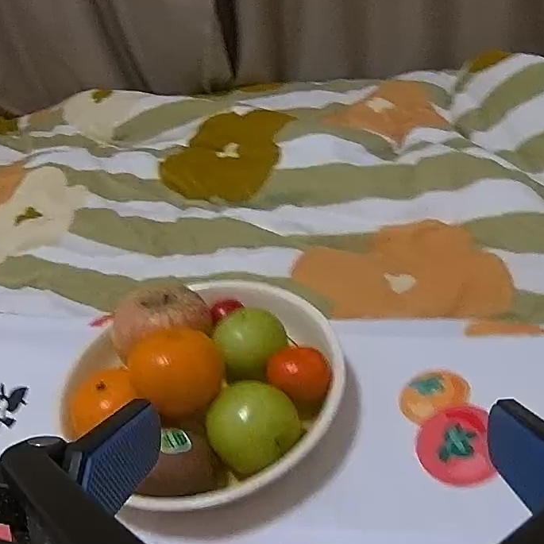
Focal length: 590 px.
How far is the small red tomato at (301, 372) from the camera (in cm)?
36.3
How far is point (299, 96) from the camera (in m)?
1.264
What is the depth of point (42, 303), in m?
0.835
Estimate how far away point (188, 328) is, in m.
0.355
